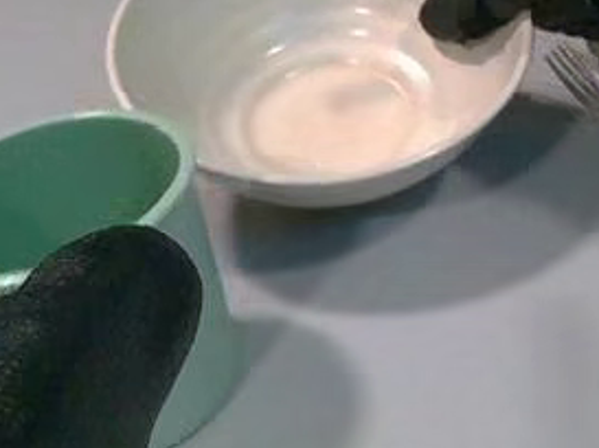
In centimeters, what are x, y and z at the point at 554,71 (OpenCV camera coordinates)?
(12.0, -7.2, 40.9)

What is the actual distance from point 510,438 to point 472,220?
0.102m

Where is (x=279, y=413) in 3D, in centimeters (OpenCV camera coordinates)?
(-0.6, 6.0, 28.7)

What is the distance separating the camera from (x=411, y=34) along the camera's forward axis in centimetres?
40.4

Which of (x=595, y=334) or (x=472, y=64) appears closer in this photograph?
(x=595, y=334)

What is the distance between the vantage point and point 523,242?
32.8cm

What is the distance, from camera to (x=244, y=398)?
0.967ft

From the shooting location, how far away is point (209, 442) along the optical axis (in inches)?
11.17

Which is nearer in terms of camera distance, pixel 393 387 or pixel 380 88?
pixel 393 387

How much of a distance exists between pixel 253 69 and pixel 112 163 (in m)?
0.123

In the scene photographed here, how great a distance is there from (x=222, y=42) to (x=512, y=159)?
0.141 meters

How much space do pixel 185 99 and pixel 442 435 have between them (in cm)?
19.0

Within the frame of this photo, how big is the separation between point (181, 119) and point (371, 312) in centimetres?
12.5

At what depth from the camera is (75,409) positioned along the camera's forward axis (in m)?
0.074

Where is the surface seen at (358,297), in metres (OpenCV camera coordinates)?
(0.022, 0.026, 0.321)

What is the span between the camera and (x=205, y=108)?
394 mm

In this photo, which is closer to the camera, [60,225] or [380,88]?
[60,225]

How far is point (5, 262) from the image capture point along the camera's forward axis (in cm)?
29.8

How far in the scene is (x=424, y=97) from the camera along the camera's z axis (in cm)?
38.9

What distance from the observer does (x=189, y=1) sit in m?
0.398

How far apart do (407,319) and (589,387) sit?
0.067 metres
